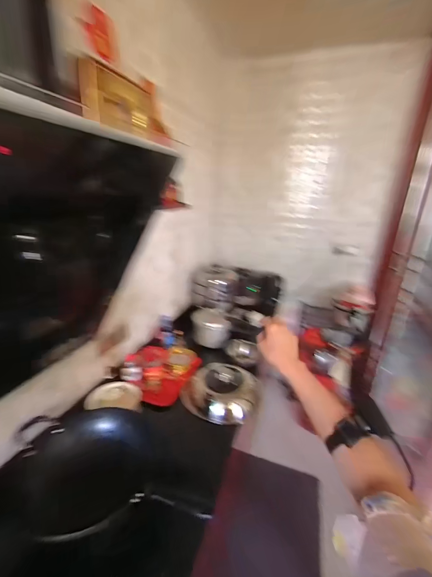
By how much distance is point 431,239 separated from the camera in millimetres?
1370

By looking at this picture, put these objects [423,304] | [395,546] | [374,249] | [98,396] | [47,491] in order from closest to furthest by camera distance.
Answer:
[395,546] → [47,491] → [98,396] → [423,304] → [374,249]

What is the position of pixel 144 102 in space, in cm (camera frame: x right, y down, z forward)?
(-32.0, -83.1, 118.5)

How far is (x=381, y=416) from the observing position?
209.1 cm

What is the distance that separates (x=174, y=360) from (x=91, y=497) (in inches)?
26.68

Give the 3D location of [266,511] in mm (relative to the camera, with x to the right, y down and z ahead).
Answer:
(206, 916, 1088)

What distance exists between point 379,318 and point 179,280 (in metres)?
1.566

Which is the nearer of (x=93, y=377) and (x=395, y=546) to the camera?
(x=395, y=546)

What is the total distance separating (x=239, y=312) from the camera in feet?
6.469

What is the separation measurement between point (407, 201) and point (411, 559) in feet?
6.591

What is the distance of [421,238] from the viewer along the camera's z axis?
1.423 m

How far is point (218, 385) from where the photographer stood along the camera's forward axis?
1151 mm

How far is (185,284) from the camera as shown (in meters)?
1.803

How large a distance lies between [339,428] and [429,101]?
2061 millimetres

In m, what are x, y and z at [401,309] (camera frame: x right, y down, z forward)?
(1.200, 0.137, 1.711)

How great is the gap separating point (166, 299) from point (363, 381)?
177.7 centimetres

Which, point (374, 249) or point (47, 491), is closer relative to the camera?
point (47, 491)

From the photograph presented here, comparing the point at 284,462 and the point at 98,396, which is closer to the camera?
the point at 98,396

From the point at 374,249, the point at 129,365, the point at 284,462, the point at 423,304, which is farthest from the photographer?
the point at 374,249

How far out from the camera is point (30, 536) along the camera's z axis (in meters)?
0.609

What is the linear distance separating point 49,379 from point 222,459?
73.4 centimetres

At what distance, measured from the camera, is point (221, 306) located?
1749 mm

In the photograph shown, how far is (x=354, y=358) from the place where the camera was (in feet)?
7.108
